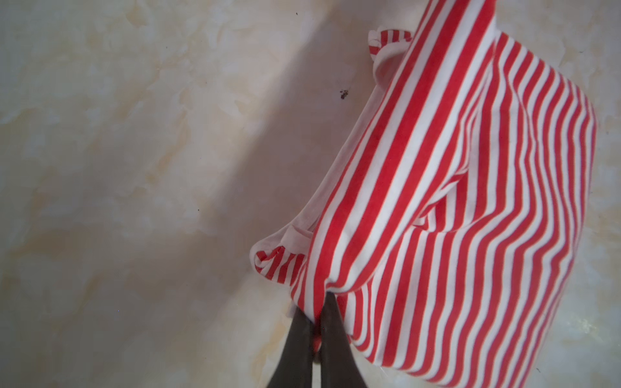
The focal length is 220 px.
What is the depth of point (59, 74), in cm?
16.9
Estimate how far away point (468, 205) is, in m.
0.154
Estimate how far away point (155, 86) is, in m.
0.170
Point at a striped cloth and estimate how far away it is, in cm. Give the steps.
Pixel: (436, 229)
Endpoints: (366, 356), (531, 53)
Span in the image = sqrt((531 - 366)^2 + (356 - 53)^2) = 345 px
Real span ≈ 25.1 cm
Depth = focal length * real span / span in the image = 220 * 25.1 / 345 = 16.0 cm
